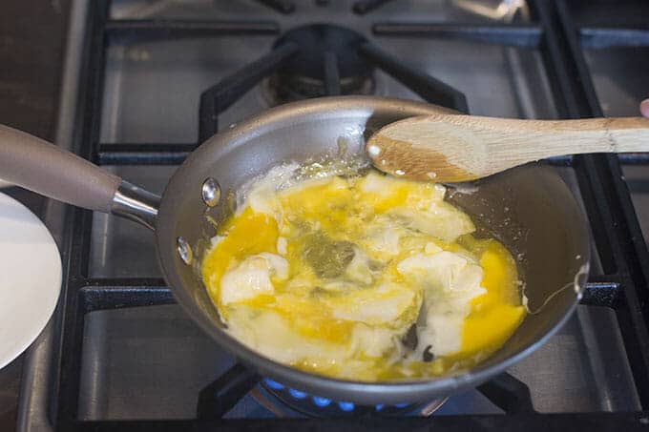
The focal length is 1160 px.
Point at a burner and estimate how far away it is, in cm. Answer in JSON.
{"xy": [340, 406], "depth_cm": 53.0}
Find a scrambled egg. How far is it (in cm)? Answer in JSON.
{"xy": [360, 278], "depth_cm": 56.1}
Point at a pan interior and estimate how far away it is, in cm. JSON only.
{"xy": [329, 132], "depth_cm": 58.9}
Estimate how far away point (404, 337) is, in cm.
53.7
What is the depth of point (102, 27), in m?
0.69
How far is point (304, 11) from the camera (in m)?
0.75
